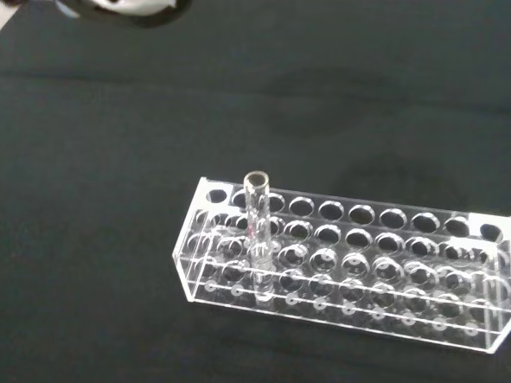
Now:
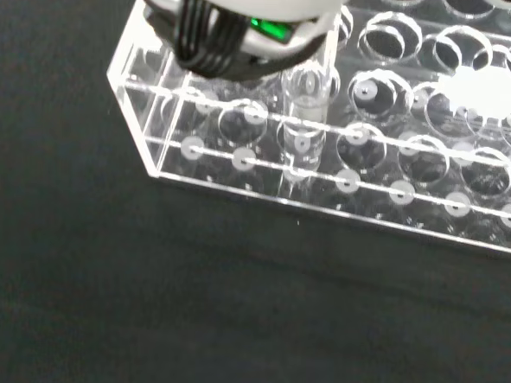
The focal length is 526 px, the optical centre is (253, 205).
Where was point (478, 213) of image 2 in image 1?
[360, 312]
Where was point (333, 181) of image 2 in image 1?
[284, 298]
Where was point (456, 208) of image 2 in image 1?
[349, 310]
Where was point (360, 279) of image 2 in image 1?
[299, 350]
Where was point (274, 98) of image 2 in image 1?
[249, 258]
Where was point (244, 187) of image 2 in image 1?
[238, 304]
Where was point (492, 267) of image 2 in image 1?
[370, 341]
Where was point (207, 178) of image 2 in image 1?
[218, 301]
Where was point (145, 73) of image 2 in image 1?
[187, 251]
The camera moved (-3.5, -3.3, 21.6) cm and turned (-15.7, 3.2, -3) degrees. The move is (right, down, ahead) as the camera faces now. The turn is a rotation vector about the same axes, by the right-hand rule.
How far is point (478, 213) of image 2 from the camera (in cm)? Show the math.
In image 1: (360, 312)
Lens distortion: small
Corrected for the turn = (360, 312) rotated by (15.7, -3.2, 3) degrees = (326, 171)
Shift in x = 326 - 478 = -152 px
Pixels from centre = 326 - 253 = 73 px
Depth = (focal length * move right - pixels from centre * move ahead) / shift = (526 * (-3.5) - 73 * 21.6) / (-152) = (-1841 - 1576.8) / (-152) = -3417.8 / (-152) = 22.5 cm
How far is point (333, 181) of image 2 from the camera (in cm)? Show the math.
In image 1: (284, 298)
Lens distortion: small
Corrected for the turn = (284, 298) rotated by (15.7, -3.2, 3) degrees = (253, 153)
Shift in x = 253 - 333 = -80 px
Pixels from centre = 253 - 253 = 0 px
Depth = (focal length * move right - pixels from centre * move ahead) / shift = (526 * (-3.5) - 0 * 21.6) / (-80) = (-1841 - 0) / (-80) = -1841 / (-80) = 23.0 cm
